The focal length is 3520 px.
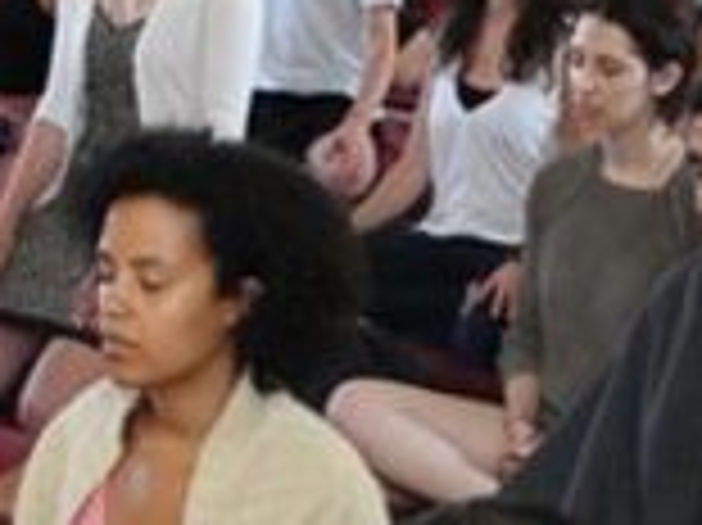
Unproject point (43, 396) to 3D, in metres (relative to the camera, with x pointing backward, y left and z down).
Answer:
(-5.68, 0.50, 0.22)

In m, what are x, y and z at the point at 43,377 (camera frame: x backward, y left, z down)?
(-5.70, 0.50, 0.19)

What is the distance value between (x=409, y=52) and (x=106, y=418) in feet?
13.8

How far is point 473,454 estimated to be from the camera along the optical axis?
504 centimetres

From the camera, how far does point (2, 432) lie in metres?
5.50

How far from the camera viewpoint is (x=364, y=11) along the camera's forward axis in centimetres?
689

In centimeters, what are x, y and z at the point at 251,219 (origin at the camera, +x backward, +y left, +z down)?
(-327, 9, -4)

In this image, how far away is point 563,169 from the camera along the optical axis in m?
4.93

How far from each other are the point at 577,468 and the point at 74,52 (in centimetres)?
170

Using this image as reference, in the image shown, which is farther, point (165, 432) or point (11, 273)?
point (11, 273)

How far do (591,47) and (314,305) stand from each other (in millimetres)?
1638

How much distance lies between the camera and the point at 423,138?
615cm

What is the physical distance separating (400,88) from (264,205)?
4341 mm

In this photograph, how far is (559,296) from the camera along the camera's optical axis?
4.85 m

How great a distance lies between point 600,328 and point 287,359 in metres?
1.50

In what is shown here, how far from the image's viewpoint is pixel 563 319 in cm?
484

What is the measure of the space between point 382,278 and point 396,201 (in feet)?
0.79

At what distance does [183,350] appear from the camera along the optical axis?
3283 mm

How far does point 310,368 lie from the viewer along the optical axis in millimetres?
3370
